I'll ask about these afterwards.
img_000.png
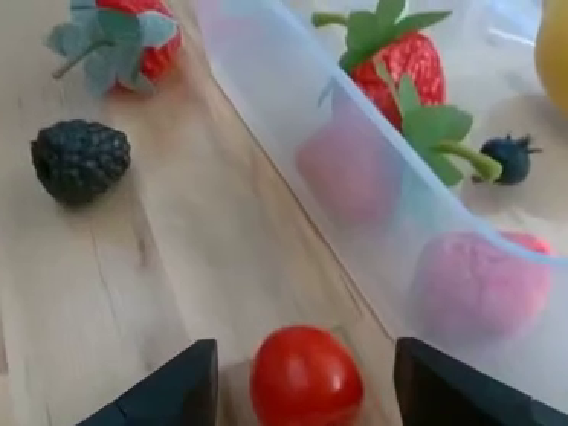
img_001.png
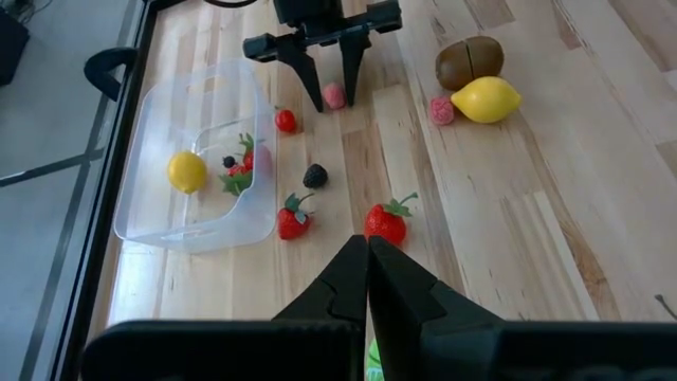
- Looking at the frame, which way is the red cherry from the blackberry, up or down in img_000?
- Down.
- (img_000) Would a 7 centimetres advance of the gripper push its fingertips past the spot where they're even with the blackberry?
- Yep.
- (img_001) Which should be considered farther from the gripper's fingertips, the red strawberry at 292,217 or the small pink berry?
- The small pink berry.
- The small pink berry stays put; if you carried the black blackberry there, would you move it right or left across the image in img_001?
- Right.
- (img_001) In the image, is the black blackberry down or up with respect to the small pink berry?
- Down.
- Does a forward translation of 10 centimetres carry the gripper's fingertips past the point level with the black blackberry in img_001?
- Nope.
